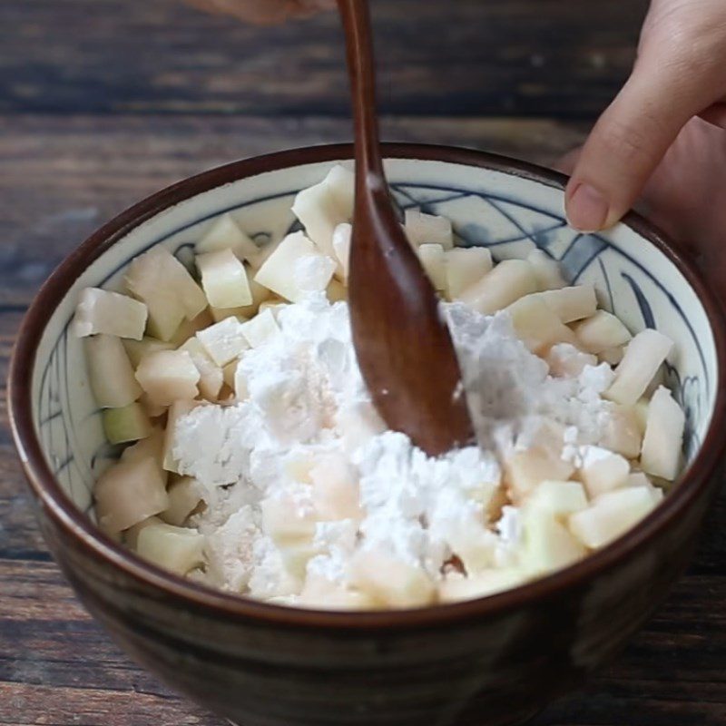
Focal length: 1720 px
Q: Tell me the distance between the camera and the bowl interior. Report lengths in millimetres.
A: 460
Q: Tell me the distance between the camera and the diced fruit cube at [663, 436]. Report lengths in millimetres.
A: 412
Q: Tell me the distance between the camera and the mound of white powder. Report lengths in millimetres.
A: 404
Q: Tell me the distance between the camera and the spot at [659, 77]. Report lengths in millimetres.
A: 440
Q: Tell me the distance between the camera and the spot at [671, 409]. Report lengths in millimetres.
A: 415
